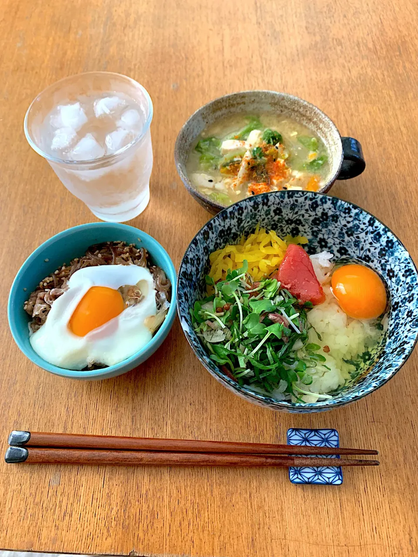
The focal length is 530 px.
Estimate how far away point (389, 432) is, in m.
0.329
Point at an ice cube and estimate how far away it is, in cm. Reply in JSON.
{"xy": [87, 149], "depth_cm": 36.4}
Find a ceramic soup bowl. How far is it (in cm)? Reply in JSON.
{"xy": [278, 105], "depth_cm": 41.4}
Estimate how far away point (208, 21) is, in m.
0.519
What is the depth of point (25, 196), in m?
0.422
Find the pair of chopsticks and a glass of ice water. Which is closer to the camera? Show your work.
Pair of chopsticks: at (167, 451), depth: about 32.0 cm
Glass of ice water: at (97, 141), depth: about 37.6 cm
Depths: 32.0 < 37.6
Answer: pair of chopsticks
